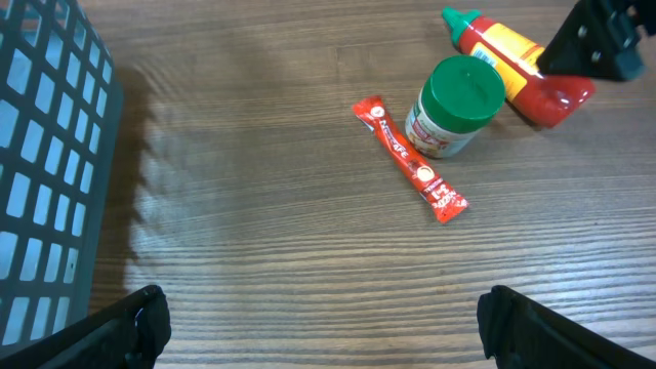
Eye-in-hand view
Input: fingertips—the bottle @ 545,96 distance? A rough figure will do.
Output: Approx. 343 millimetres.
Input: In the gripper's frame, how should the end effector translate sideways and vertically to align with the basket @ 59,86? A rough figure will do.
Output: Left by 197 millimetres and up by 31 millimetres.
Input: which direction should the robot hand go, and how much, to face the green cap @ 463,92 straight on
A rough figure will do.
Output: Right by 115 millimetres and up by 19 millimetres.
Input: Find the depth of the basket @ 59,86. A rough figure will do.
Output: Approx. 241 millimetres.
